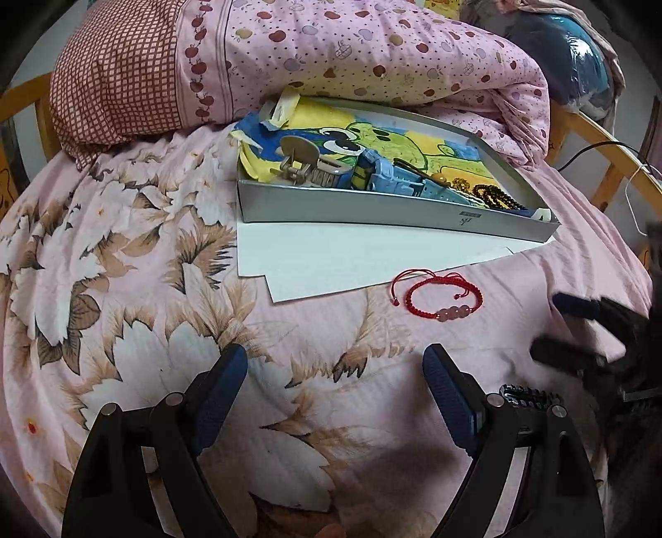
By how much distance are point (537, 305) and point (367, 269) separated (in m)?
0.153

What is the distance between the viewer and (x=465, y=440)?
0.062 m

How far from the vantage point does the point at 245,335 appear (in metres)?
0.118

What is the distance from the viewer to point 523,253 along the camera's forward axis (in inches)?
8.11

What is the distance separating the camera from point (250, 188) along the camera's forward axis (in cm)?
15.4

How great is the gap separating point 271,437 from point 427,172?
29.4 centimetres

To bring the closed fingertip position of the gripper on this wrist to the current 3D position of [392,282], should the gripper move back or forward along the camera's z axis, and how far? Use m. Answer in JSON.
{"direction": "forward", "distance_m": 0.025}

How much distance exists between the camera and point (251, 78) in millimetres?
225

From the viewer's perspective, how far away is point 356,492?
0.078m

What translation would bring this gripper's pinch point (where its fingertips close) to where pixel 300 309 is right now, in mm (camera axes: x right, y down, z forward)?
(-17, -18, 4)

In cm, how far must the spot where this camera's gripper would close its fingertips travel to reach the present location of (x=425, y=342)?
5.2

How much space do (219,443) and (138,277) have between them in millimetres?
111

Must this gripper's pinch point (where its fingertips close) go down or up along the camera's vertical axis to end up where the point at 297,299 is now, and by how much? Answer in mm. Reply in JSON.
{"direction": "up", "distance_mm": 24}

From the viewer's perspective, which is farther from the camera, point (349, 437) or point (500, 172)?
point (500, 172)

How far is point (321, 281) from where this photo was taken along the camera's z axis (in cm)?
14.9

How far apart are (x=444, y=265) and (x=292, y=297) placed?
11.2 cm

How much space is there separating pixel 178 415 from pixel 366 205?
0.539 ft

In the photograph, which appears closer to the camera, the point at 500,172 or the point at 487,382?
the point at 487,382

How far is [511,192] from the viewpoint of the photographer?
286 mm

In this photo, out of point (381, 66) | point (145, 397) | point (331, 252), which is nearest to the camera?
point (145, 397)

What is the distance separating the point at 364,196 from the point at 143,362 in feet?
0.552

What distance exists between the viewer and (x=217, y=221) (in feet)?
0.551

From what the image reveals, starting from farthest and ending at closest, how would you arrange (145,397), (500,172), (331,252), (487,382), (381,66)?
(500,172) → (381,66) → (331,252) → (487,382) → (145,397)

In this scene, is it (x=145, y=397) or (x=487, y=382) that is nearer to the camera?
(x=145, y=397)

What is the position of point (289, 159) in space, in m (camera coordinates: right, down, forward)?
(-0.031, -0.087, 0.168)

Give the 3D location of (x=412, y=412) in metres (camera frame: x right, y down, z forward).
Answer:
(0.038, 0.063, 0.104)

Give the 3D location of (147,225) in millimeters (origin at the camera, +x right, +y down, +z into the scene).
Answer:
(-143, -41, 156)
